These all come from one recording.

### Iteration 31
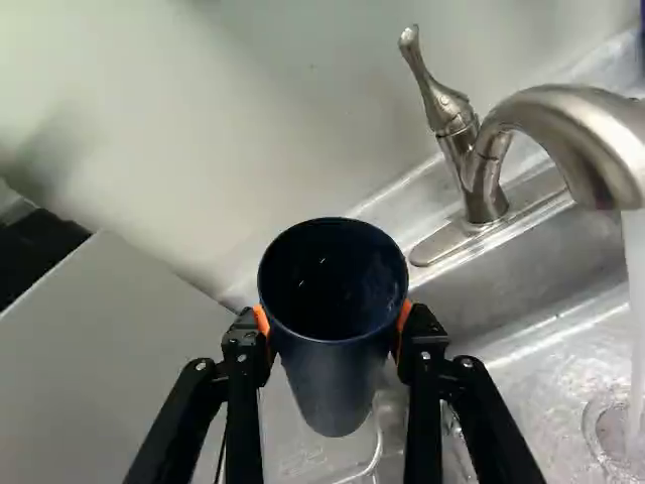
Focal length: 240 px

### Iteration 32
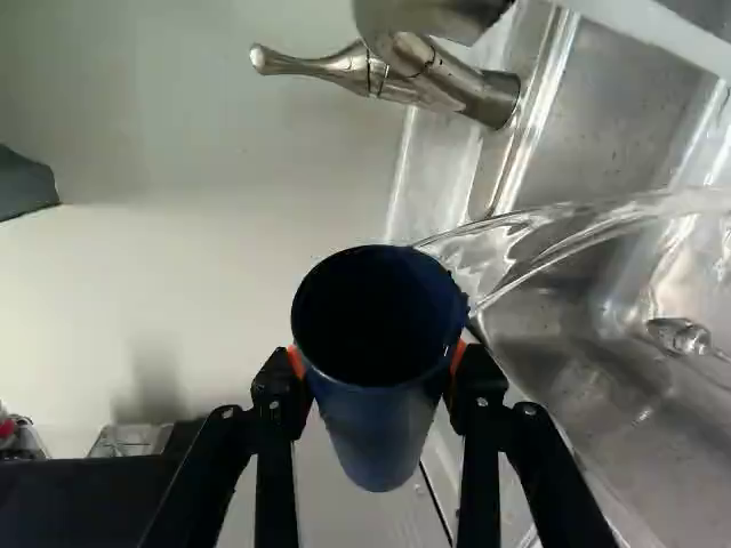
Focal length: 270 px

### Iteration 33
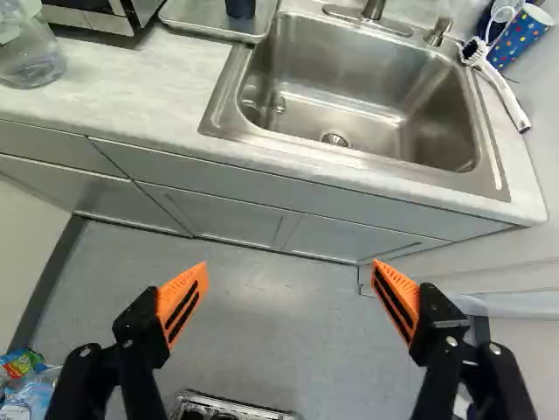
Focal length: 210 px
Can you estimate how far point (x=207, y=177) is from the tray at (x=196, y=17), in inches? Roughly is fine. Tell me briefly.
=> About 14 inches.
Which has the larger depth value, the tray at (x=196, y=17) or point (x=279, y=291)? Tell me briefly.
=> Point (x=279, y=291), I'd say.
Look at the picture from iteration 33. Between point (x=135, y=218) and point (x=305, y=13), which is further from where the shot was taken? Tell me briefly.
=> Point (x=135, y=218) is deeper.
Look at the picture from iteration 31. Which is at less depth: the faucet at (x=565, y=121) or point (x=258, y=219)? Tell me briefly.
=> The faucet at (x=565, y=121) sits closer.
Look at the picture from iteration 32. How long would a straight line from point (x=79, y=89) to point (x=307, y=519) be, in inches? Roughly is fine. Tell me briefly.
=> About 22 inches apart.
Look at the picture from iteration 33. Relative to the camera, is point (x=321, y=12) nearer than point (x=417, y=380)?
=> yes
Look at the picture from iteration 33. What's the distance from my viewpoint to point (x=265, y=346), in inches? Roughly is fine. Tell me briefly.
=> 40 inches.
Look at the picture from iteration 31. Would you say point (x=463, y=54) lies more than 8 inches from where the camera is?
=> yes
